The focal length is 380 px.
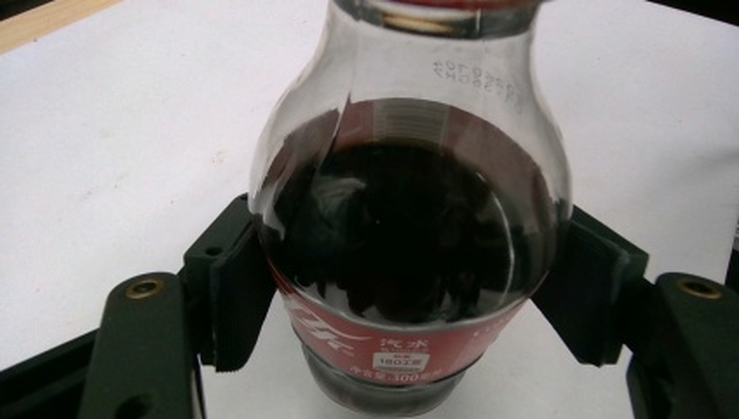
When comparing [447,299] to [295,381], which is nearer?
[447,299]

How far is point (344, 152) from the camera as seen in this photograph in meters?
0.065

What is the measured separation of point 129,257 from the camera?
19.4cm

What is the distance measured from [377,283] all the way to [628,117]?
27.8 cm

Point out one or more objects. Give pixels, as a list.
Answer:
- small glass cola bottle [410,217]

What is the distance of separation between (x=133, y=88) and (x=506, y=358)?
29.6cm

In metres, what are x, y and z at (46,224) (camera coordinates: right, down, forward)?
(-0.175, 0.008, 0.204)

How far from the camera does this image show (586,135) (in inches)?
9.96

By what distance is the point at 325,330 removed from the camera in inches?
3.10

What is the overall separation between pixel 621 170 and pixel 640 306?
201 mm

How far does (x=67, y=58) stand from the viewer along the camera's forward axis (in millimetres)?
287

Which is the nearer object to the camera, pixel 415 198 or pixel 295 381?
pixel 415 198

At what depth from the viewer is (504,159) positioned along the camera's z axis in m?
0.064

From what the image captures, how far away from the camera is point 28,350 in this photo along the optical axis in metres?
0.167

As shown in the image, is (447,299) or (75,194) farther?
(75,194)

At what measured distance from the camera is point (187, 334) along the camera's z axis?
2.24 inches

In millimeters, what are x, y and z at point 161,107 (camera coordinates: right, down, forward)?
(-143, -70, 259)

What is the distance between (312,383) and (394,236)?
4.90 inches
